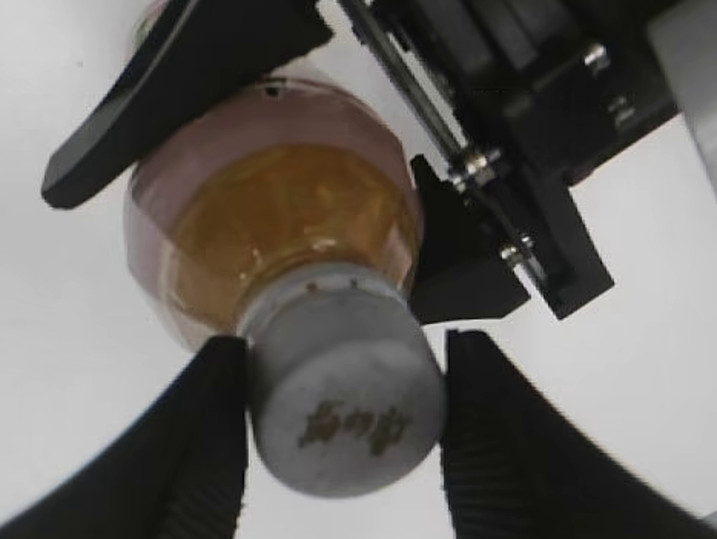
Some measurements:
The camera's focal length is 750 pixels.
1. Distance of the cap at column 352, row 412 from the lens?
Close to 10.8 centimeters.
2. please estimate depth for the bottle at column 278, row 226
It's 13.2 centimeters away.
3. Quick one: depth of point column 644, row 310?
The camera is 41.1 centimeters from point column 644, row 310.
4. In terms of distance from the camera, does point column 596, row 375 exceed point column 274, row 126?
Yes.
5. I'd like the distance from the camera to point column 619, row 77.
13.2 centimeters or so.
6. depth from camera for point column 458, row 524
It's about 11.5 centimeters away.
